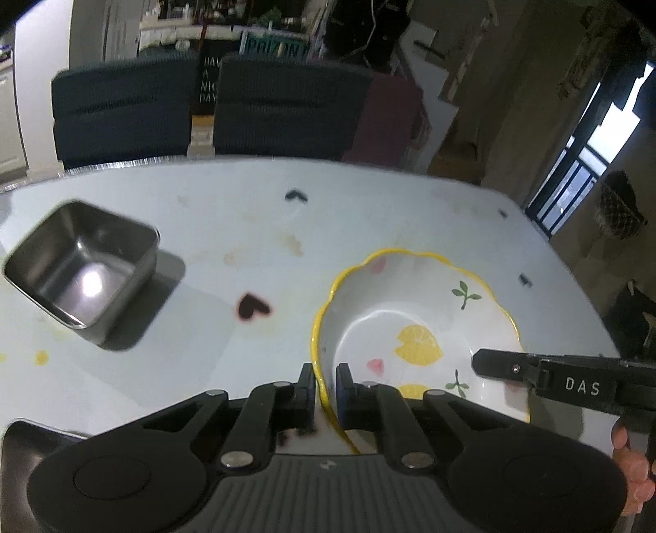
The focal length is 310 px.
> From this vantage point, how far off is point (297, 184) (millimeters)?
approximately 361 mm
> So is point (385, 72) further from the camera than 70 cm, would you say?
yep
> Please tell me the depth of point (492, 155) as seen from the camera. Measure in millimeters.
approximately 2229 mm
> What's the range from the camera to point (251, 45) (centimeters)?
approximately 114.5 cm
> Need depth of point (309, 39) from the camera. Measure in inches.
approximately 47.1 in
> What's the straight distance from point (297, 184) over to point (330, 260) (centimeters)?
approximately 13.2 cm
